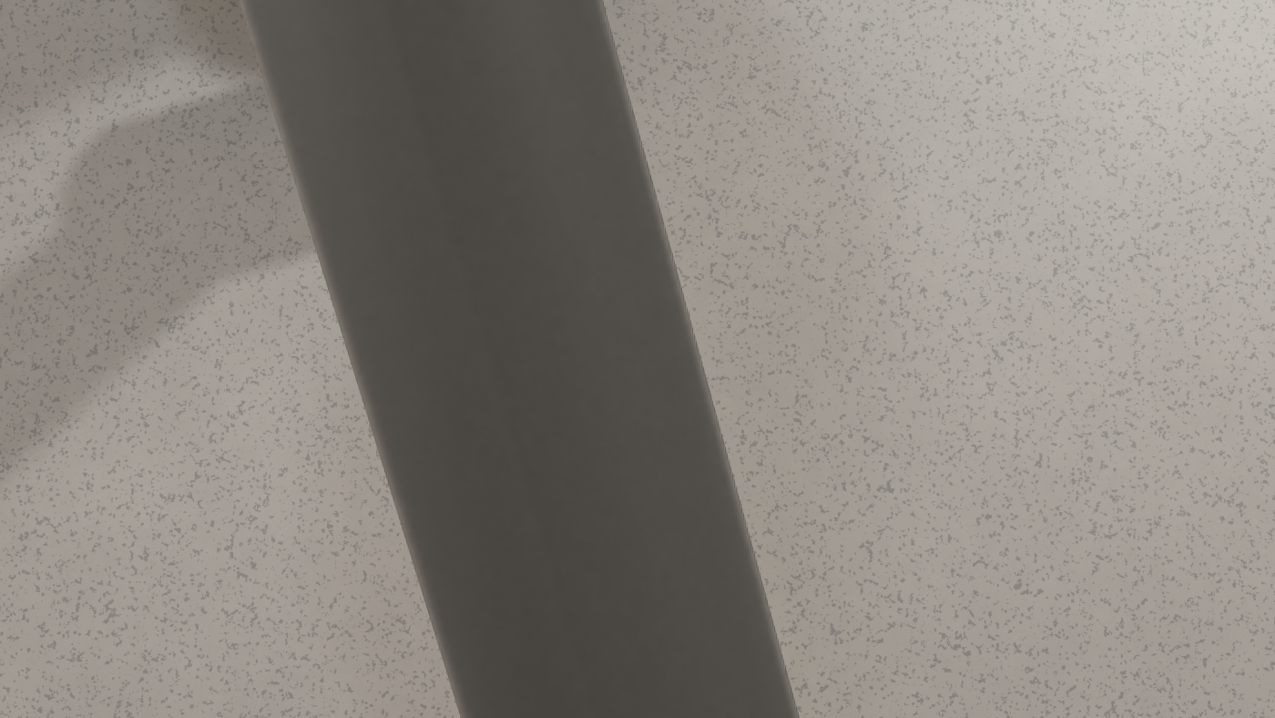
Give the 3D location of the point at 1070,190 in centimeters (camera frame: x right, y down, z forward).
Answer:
(17.5, -6.8, 86.8)

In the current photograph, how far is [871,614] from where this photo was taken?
2.757 ft

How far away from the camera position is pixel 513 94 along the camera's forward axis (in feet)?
0.957

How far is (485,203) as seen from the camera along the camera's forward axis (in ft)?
0.961

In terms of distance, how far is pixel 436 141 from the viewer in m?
0.291

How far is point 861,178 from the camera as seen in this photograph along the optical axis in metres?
0.868

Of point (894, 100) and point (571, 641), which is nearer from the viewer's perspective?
point (571, 641)

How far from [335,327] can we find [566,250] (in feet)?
1.877

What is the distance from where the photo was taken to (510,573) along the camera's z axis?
305 mm

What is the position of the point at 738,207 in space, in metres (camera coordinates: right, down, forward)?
(0.041, -0.061, 0.866)

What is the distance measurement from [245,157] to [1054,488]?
351mm

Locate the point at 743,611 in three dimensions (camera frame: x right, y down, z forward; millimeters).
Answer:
(16, 38, 319)

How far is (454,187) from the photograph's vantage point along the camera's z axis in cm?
29.2

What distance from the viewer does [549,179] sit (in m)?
0.295

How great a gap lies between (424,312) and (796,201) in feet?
1.902

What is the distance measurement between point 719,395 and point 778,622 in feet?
0.303

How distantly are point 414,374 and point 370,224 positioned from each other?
0.022 metres

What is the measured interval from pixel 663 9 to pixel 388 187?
1.967 ft

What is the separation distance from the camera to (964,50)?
0.877 m

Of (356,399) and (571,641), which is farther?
(356,399)

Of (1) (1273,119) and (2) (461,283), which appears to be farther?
(1) (1273,119)
